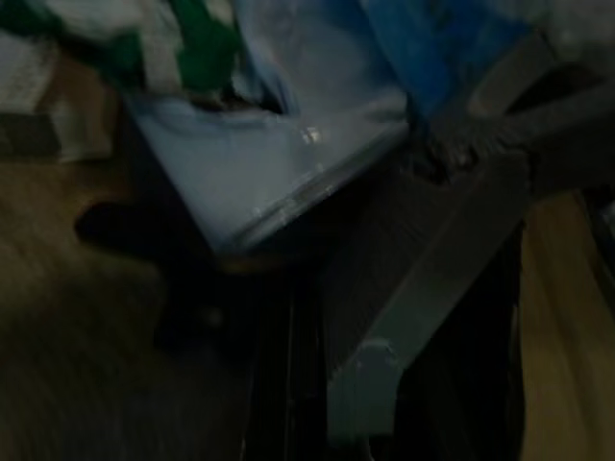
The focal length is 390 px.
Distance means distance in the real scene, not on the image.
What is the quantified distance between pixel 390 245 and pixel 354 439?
3.3cm

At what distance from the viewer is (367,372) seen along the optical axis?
0.061m

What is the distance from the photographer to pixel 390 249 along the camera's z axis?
6.4 cm

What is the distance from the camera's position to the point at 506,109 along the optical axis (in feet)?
0.213

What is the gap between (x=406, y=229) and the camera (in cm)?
6.3

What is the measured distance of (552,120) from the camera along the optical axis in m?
0.056

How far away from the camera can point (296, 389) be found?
6.4cm

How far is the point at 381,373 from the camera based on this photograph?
6.1 centimetres

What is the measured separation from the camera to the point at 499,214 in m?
0.057

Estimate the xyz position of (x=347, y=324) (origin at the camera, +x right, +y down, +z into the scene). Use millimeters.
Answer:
(7, 17, 66)

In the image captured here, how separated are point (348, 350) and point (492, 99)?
4.9 cm

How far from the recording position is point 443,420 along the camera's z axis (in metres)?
0.063

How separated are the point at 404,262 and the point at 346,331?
0.051 ft

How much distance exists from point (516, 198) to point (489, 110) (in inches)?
0.69

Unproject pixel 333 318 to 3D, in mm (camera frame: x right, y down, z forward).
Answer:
(5, 17, 71)

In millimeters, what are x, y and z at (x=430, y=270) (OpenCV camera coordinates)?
(18, 7, 57)
